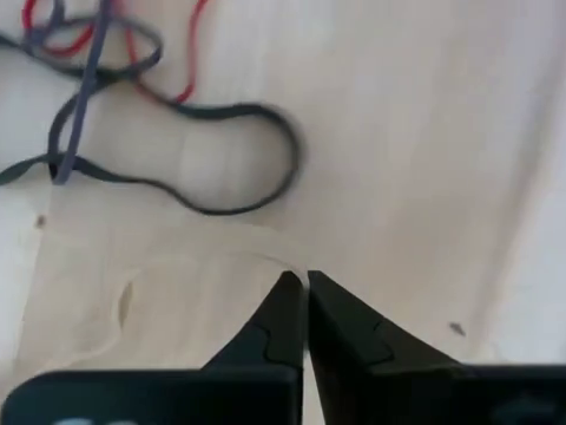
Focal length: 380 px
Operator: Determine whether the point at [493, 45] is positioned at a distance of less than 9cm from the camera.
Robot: no
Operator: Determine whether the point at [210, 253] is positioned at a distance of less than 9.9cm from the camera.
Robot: no
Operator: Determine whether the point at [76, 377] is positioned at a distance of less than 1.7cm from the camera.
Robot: no
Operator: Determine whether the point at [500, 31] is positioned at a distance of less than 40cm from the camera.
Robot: yes
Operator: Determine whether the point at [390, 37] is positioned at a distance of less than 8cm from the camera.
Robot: no
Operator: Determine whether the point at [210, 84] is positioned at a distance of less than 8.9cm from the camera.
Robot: no
